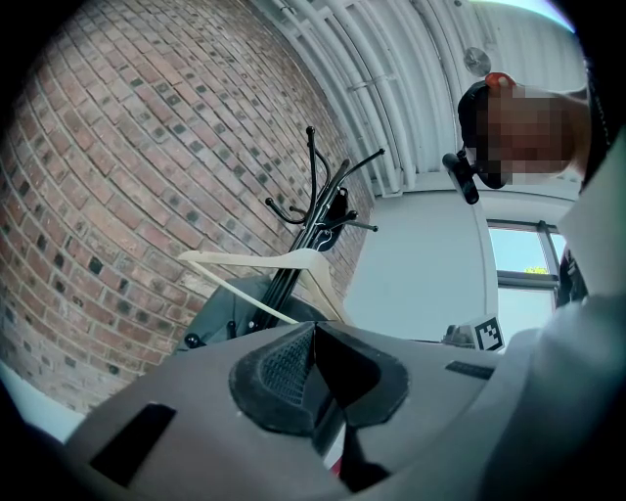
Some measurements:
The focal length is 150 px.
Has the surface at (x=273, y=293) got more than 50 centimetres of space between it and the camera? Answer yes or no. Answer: No
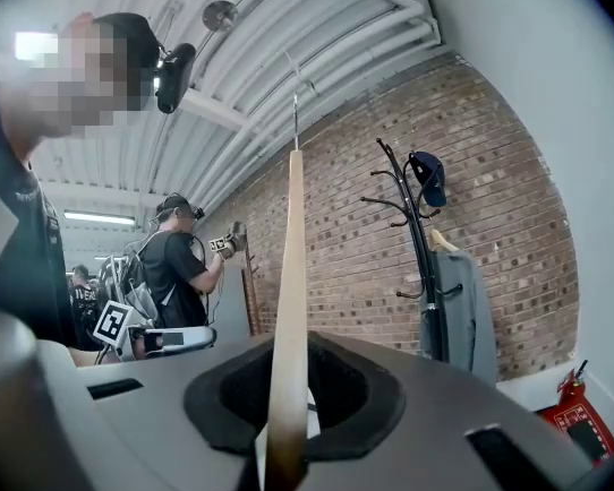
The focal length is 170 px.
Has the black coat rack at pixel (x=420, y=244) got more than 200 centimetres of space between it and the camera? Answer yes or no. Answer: No
